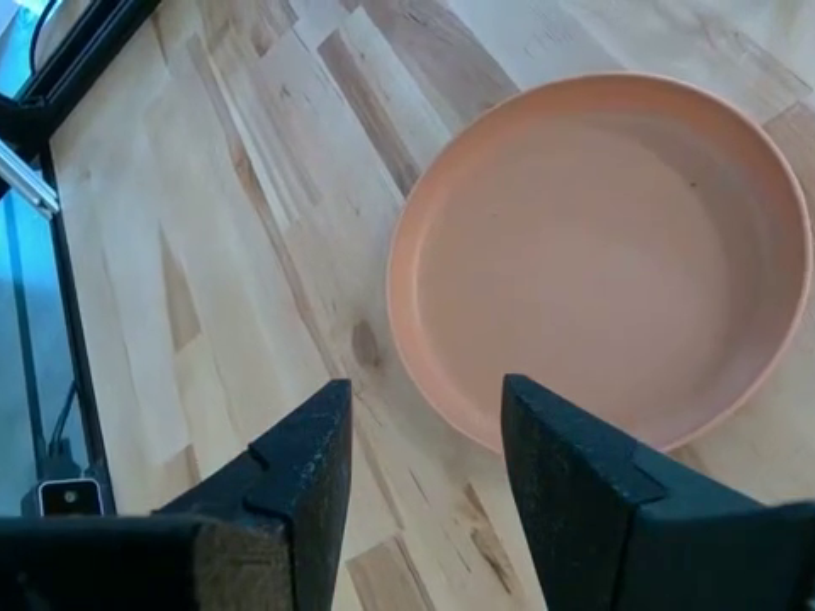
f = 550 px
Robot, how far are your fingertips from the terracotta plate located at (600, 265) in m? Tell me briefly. Estimated at 0.186 m.
